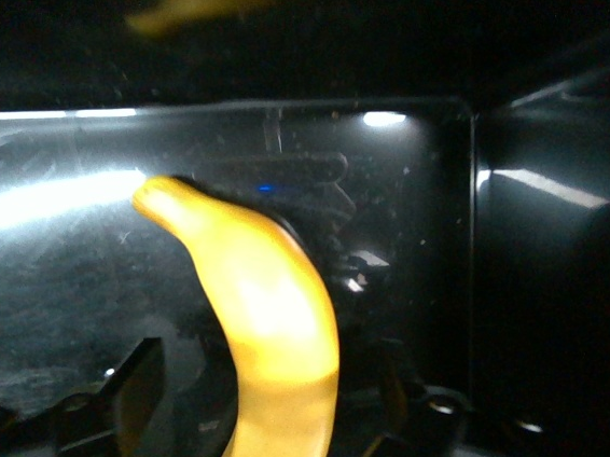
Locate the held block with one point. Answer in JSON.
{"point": null}
